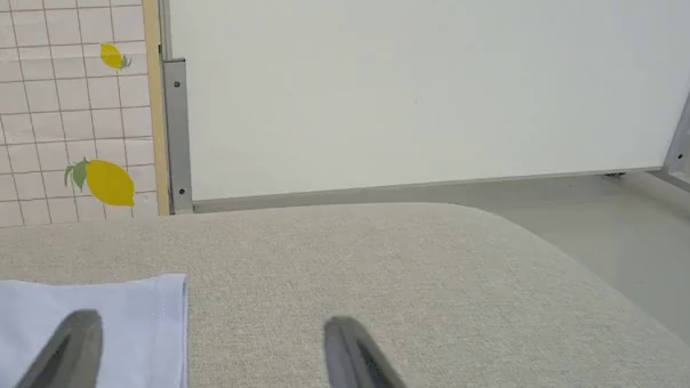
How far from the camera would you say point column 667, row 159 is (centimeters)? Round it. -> 158 cm.
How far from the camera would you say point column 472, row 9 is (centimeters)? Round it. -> 124 cm.
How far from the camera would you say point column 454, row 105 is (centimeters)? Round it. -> 132 cm.
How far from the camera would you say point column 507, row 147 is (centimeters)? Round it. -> 141 cm.
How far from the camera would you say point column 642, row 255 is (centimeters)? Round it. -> 133 cm.
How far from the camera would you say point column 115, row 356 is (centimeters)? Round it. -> 29 cm.
